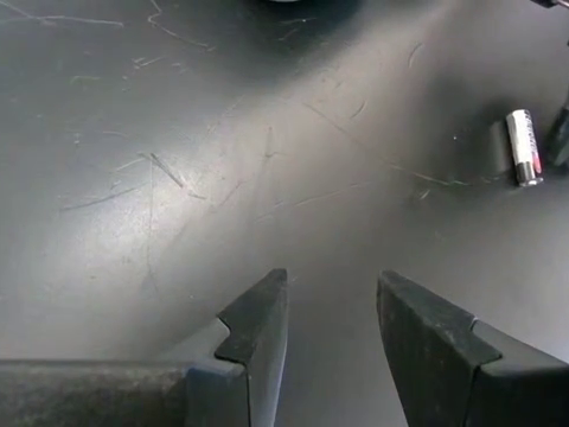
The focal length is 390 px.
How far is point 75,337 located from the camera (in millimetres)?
179

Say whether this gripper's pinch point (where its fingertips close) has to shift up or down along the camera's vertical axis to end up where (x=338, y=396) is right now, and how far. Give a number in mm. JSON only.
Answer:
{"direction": "down", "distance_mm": 74}

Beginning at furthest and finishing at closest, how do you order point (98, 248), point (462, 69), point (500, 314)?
point (462, 69), point (500, 314), point (98, 248)

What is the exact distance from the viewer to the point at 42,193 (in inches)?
7.49

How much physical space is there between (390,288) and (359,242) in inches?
5.09

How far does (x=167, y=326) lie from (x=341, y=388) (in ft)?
0.308

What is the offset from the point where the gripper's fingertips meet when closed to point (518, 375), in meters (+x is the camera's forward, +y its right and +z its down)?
(-0.062, 0.016, 0.000)

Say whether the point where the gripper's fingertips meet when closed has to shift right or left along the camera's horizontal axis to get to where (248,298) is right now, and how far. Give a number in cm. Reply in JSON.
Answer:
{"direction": "left", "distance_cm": 2.1}

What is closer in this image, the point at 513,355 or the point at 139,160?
the point at 513,355

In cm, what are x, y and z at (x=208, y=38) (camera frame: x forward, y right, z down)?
(22.7, -4.5, -10.3)

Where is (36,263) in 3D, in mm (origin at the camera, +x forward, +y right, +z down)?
(183, -117, 24)

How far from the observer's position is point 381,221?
222 mm

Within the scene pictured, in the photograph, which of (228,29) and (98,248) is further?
(228,29)

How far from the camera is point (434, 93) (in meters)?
0.251

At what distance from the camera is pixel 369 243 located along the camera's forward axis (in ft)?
0.715

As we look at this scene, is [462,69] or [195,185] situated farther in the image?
[462,69]

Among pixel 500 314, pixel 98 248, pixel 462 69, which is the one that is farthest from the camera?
pixel 462 69

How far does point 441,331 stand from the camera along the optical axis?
2.60 inches

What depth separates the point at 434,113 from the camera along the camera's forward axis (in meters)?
0.247

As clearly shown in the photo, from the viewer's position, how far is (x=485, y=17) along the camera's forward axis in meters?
0.275

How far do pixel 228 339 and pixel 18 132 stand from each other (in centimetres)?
19.0

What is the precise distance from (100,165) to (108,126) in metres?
0.022

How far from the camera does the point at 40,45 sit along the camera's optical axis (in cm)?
20.7

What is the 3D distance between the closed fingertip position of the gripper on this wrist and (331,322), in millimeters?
102

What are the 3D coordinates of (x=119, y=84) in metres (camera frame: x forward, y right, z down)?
(0.210, -0.089, -0.070)

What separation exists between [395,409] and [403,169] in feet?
0.447

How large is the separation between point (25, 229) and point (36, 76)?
0.081 m
